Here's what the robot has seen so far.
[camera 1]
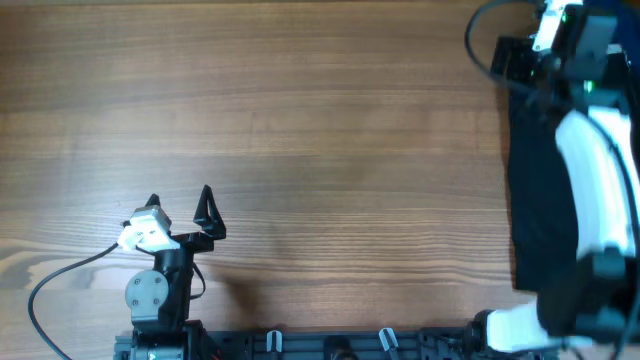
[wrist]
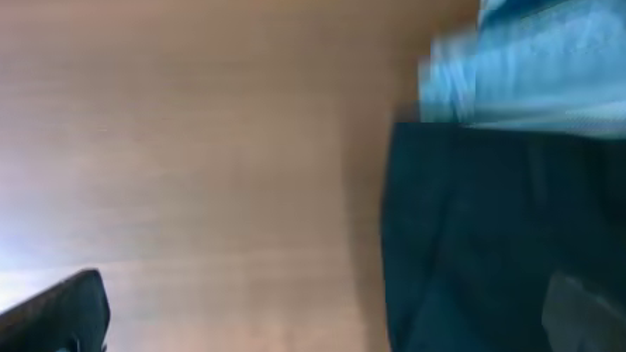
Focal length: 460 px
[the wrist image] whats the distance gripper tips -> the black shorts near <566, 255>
23.8 cm

